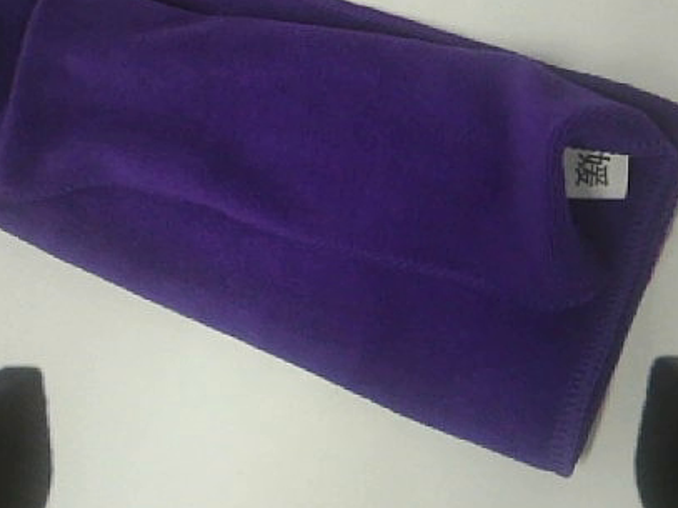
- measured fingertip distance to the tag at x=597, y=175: 16.1 centimeters
